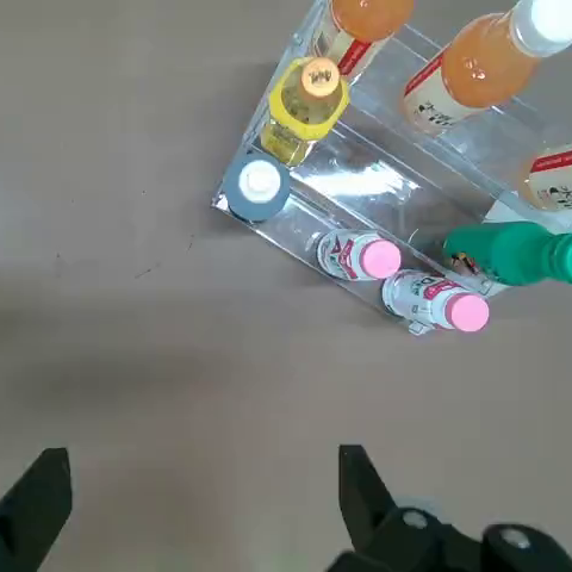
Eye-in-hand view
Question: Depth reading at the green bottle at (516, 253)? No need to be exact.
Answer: ~17 in

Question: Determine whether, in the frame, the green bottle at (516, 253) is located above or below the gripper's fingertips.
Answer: Above

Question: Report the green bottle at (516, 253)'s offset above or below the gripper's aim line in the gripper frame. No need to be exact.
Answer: Up by 2 in

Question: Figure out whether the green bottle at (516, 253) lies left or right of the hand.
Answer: Right

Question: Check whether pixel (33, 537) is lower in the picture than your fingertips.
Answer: Yes

